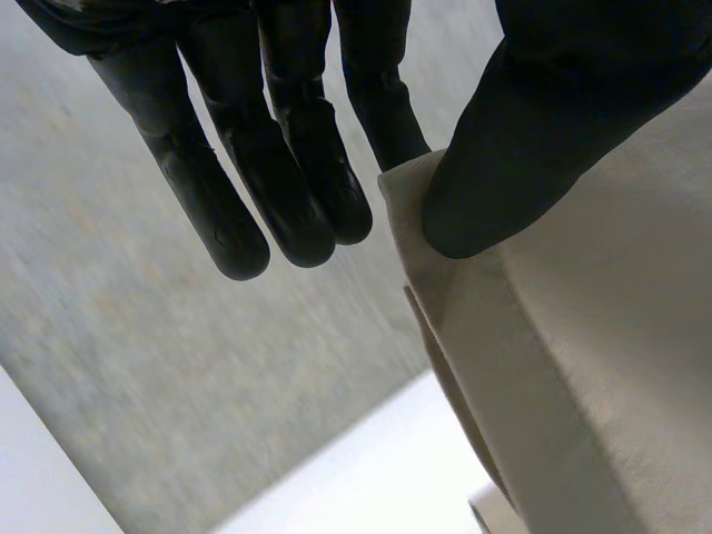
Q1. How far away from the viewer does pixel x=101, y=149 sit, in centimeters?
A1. It's 72.6 centimeters away.

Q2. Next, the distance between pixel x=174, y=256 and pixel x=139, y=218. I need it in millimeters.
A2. About 85 millimeters, straight-line.

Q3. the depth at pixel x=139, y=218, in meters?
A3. About 0.741 meters.

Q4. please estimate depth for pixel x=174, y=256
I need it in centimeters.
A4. I'd estimate 75.6 centimeters.

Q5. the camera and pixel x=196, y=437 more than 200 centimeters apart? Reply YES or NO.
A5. NO

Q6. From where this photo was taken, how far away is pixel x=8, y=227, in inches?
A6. That's 27.1 inches.

